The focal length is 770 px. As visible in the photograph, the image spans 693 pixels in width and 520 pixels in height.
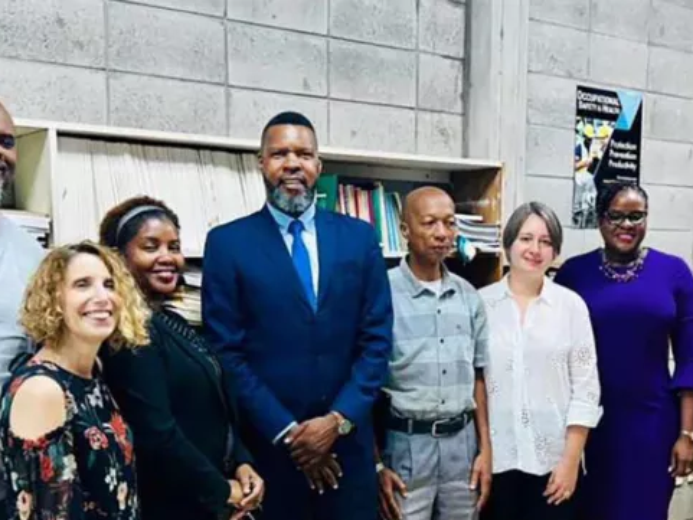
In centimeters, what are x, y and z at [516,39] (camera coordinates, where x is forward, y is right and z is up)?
(342, 74, 96)

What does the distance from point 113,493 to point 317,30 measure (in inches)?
81.6

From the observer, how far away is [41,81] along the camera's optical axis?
2419 mm

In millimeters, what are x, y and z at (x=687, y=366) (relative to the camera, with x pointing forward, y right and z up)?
(2718, 1166, -365)

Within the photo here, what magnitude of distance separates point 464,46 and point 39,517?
272 cm

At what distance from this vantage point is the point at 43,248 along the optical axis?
203 centimetres

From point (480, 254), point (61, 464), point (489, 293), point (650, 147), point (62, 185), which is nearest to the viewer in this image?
point (61, 464)

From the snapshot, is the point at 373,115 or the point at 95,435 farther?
the point at 373,115

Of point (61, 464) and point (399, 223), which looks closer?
point (61, 464)

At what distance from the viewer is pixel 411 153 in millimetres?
3301

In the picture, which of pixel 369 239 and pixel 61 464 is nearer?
pixel 61 464

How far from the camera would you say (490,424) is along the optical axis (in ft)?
8.03

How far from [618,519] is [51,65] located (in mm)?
2429

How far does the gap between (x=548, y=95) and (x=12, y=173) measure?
2.61 meters

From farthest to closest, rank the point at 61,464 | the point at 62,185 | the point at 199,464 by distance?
the point at 62,185 > the point at 199,464 > the point at 61,464

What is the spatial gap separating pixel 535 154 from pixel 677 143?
3.25ft

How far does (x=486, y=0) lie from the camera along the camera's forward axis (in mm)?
3362

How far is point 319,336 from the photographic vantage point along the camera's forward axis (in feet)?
6.72

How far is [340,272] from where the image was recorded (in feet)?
6.90

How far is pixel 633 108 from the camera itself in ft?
12.8

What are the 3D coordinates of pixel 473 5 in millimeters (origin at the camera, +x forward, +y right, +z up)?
(3408, 551, 1112)

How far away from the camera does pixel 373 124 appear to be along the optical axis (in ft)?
10.5

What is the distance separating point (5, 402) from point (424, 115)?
233 cm
